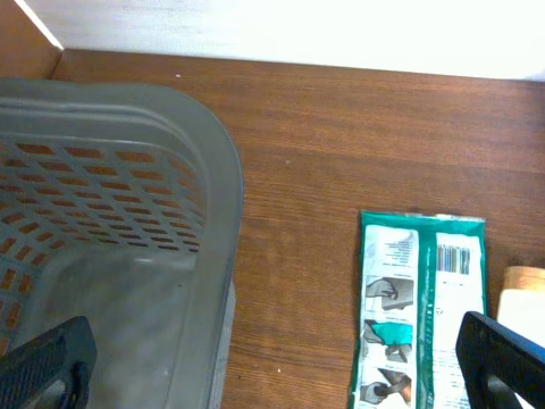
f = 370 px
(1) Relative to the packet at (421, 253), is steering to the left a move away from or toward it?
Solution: Away from
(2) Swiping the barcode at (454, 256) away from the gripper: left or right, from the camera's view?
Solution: Right
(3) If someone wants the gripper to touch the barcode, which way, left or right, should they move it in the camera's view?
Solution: Right
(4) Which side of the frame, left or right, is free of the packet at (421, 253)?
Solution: Left
